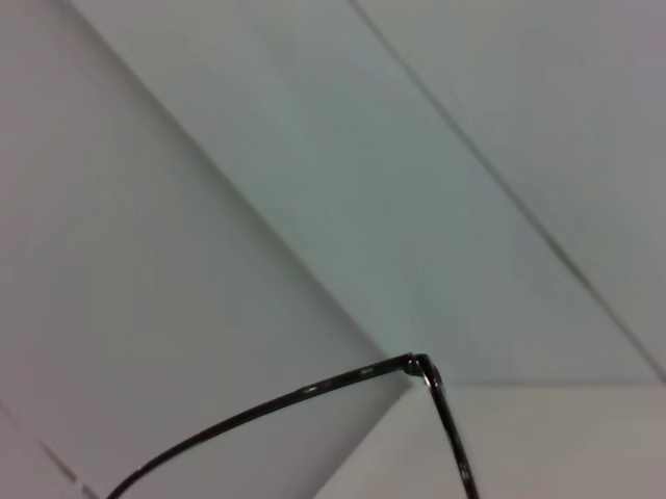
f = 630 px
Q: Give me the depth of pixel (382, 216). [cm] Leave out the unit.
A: 61.7
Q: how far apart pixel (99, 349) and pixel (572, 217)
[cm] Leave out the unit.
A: 46.8
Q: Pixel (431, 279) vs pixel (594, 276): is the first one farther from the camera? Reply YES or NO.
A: YES
